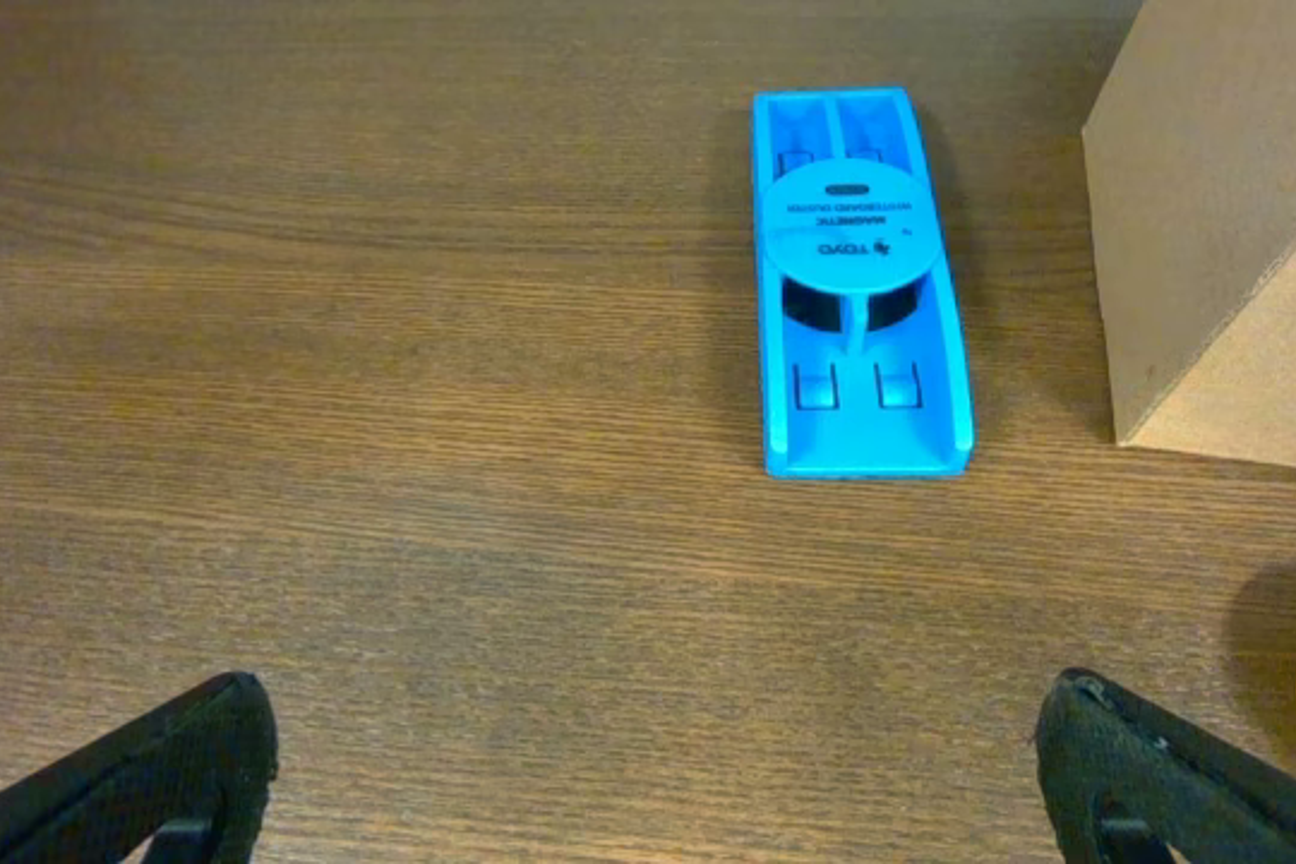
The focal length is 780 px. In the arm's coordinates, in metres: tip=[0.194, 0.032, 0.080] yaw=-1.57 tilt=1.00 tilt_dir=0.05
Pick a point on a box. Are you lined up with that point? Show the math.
Box: pixel (1256, 140)
Going straight down, the gripper lands at: (688, 798)
Gap right in the picture: about 0.130 m
Gap up in the picture: about 0.125 m
Picture right, in the arm's axes = (cos(yaw), sin(yaw)) = (cos(-1.57), sin(-1.57)) = (0.001, -1.000)
Picture up, in the arm's axes = (-sin(yaw), cos(yaw)) = (1.000, 0.001)
Move = gap right * picture right + gap up * picture up = 0.130 * (0.001, -1.000) + 0.125 * (1.000, 0.001) = (0.125, -0.130) m
New position = tip + move = (0.194, 0.032) + (0.125, -0.130) = (0.319, -0.098) m
Distance to move = sqrt(0.125^2 + (-0.130)^2) = 0.180 m
Lined up (within 0.02 m)? 0.180 >= 0.02, so no
